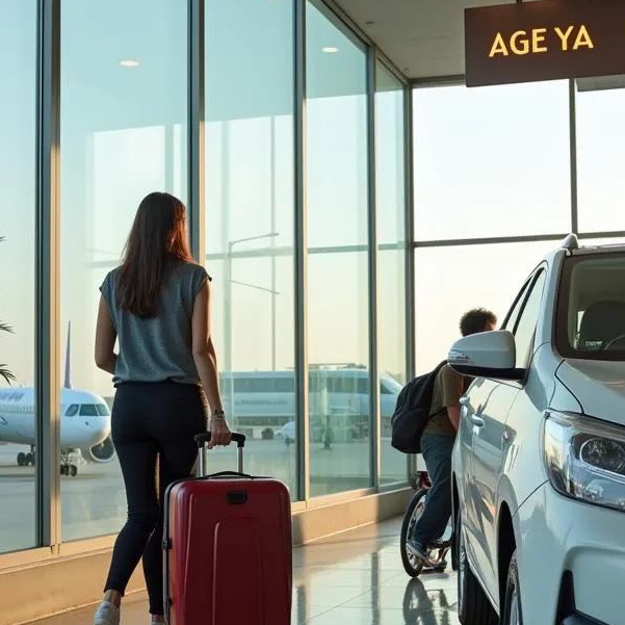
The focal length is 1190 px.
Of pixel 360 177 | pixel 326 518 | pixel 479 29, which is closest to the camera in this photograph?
pixel 479 29

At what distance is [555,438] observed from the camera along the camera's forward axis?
250cm

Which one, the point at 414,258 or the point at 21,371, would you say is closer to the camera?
the point at 21,371

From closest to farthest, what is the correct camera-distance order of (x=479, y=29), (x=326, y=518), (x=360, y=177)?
(x=479, y=29) < (x=326, y=518) < (x=360, y=177)

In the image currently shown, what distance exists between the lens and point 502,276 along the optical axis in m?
11.9

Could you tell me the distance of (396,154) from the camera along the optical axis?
12.1 metres

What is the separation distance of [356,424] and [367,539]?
200cm

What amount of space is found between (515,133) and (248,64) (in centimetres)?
433

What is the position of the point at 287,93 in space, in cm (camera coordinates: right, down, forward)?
(-19, -168, 920)

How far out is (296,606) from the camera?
223 inches

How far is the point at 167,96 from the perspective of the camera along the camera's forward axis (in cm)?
702

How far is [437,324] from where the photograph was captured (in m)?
12.2

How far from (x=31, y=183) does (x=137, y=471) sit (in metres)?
1.73

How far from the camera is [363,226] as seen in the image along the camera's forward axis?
11110 mm

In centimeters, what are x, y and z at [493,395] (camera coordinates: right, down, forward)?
(56, 26, 366)

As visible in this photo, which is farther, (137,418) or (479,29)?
(479,29)

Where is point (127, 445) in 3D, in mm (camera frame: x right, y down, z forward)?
(-720, 519, 4674)

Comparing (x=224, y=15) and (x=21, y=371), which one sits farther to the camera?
(x=224, y=15)

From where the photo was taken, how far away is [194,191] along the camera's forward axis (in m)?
7.25

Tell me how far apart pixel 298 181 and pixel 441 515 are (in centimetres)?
381

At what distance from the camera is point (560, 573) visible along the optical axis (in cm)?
233

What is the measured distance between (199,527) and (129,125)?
3009 millimetres

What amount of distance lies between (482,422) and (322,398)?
6.11 meters
